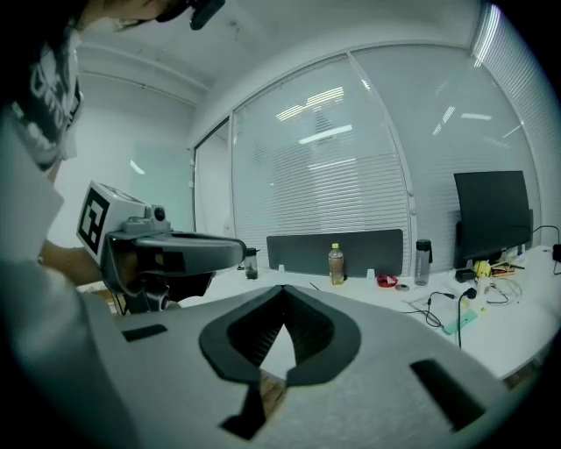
Query: For the log: distance between pixel x=216, y=171 and pixel x=239, y=227 in centimeters? Just the number.
Result: 137.8
Query: Is pixel x=364, y=292 or is pixel x=216, y=171 the farther one from the camera?
Result: pixel x=216, y=171
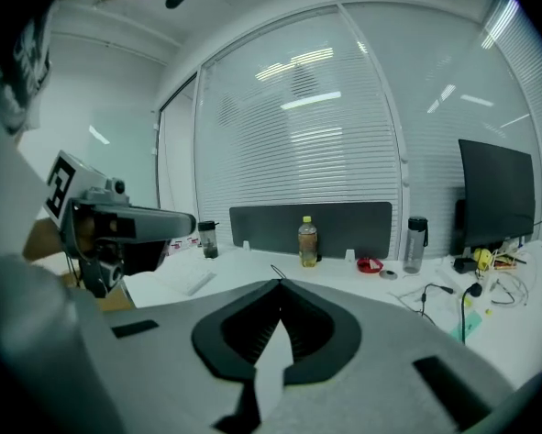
Query: For the log: distance between pixel x=277, y=97 and pixel x=293, y=113 in centimeters? Just the number.
Result: 15.1
Query: Is pixel x=374, y=195 or is pixel x=191, y=256 the farther one from the camera?
Result: pixel x=191, y=256
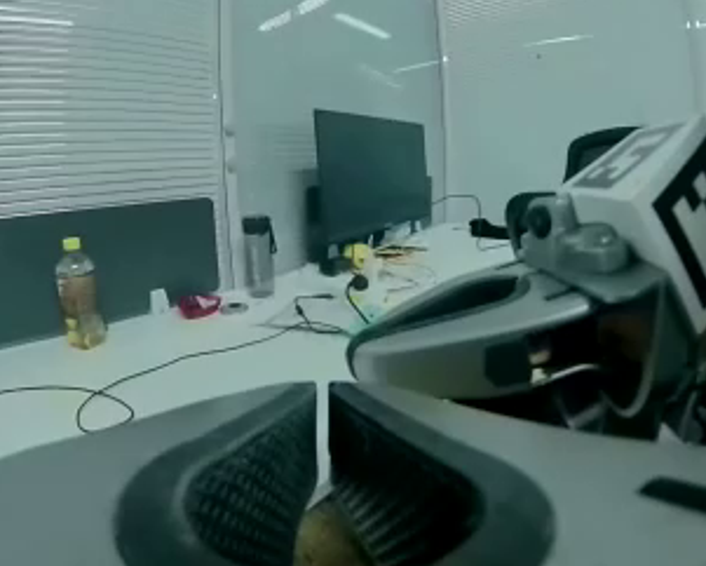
Query: For the log: distance between pixel x=8, y=189 and pixel x=123, y=88 in centimeters? Just the number.
Result: 32.4
Query: Is pixel x=174, y=146 or is pixel x=123, y=88 the farther one from the camera?
Result: pixel x=174, y=146
